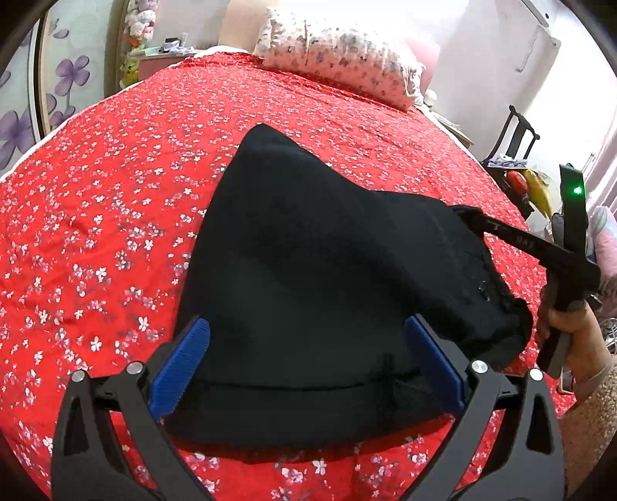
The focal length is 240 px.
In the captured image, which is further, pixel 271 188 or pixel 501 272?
pixel 501 272

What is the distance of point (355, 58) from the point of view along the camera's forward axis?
702 mm

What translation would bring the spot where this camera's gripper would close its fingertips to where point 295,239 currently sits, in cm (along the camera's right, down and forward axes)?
(-0.7, -4.2, 1.3)

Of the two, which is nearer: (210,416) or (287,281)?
(210,416)

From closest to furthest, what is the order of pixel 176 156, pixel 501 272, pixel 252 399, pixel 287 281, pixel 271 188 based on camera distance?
pixel 252 399
pixel 287 281
pixel 271 188
pixel 176 156
pixel 501 272

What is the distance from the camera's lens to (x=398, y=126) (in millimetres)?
648

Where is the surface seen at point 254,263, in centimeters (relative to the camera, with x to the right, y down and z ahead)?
(-3.0, 0.7, 13.1)

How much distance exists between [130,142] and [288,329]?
33.9cm

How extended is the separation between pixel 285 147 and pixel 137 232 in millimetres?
155

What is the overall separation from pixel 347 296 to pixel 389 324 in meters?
0.030

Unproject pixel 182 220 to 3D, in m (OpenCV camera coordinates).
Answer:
(-0.112, -0.028, 0.189)

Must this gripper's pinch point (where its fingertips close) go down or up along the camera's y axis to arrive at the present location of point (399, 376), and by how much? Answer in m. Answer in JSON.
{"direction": "down", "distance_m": 0.031}

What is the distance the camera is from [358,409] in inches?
3.72

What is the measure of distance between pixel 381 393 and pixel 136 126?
0.455m

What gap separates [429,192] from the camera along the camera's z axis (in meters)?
0.377

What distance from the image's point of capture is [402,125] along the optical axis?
2.255 ft

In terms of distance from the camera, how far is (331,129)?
440mm

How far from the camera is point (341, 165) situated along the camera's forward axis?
1.095 ft

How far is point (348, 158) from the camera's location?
363 mm

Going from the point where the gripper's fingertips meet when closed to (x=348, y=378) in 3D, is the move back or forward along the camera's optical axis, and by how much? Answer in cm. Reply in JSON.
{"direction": "back", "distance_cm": 2.8}

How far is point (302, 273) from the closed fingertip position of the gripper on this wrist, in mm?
23

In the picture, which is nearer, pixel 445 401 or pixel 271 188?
pixel 445 401

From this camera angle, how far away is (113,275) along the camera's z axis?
133 mm

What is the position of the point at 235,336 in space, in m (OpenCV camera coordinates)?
(-0.035, 0.041, 0.105)

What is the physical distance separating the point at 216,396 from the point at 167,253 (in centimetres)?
12.1

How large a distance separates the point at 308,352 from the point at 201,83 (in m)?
0.688

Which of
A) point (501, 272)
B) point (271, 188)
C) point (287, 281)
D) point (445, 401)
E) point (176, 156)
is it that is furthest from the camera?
point (501, 272)
